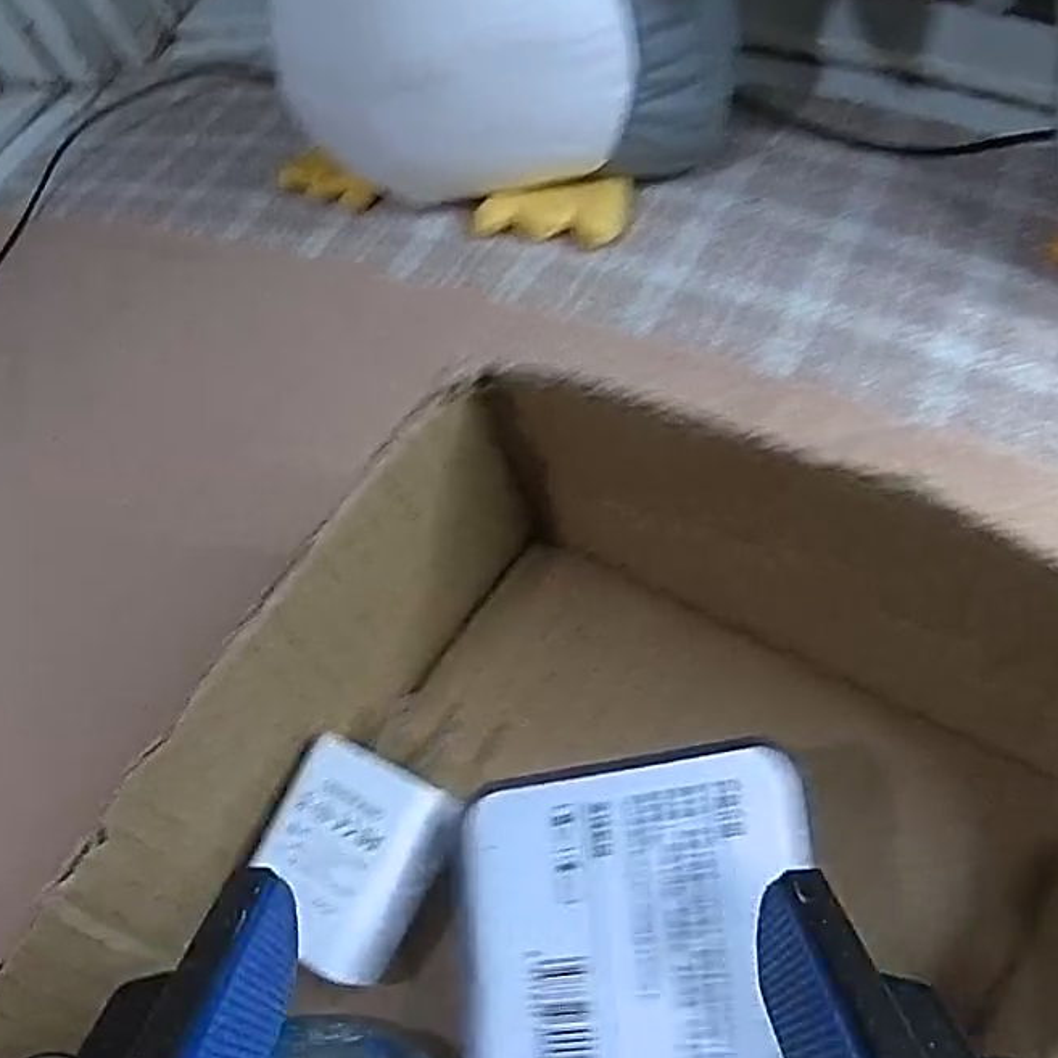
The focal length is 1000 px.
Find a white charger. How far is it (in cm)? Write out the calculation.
Location: (361, 834)
Endpoints: (269, 824), (419, 903)
Span in pixels = √((419 − 269)² + (903 − 824)²) = 170 px
Real span ≈ 3.8 cm
Depth = focal length × real span ÷ span in pixels = 1000 × 3.8 ÷ 170 = 22.4 cm
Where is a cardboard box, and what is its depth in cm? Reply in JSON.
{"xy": [567, 572], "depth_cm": 25.3}
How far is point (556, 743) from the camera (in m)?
0.231
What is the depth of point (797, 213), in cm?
30.8
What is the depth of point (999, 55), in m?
0.301
